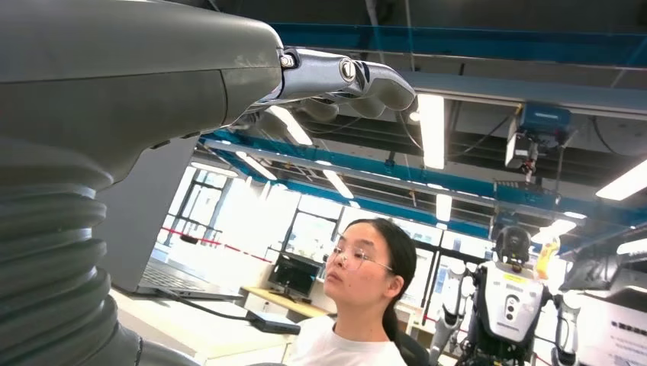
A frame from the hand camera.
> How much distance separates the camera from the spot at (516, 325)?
176 cm
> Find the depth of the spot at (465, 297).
200 cm
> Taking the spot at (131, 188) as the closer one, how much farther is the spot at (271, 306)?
238 cm
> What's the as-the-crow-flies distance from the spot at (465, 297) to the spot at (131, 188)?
204 cm
